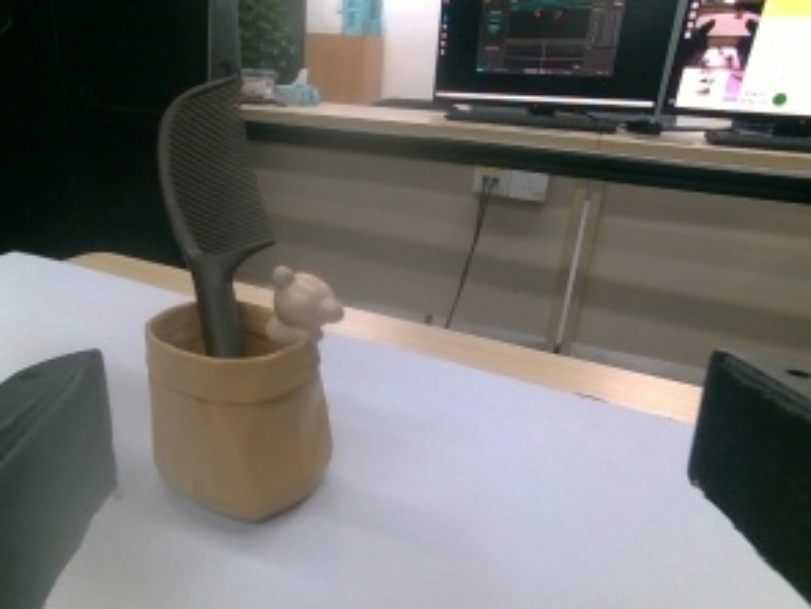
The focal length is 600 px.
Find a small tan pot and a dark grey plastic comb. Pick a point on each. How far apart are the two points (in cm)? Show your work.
Small tan pot: at (236, 407), depth ≈ 23.9 cm
Dark grey plastic comb: at (217, 212), depth ≈ 29.5 cm
Gap in the image plane ≈ 9.1 cm
Depth gap = 29.5 - 23.9 = 5.6 cm
Straight-line distance = √(gap in the image plane² + depth gap²) = √(9.1² + 5.6²) = 10.7 cm
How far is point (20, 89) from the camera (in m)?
1.262
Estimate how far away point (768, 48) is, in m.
1.363
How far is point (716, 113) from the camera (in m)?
1.452
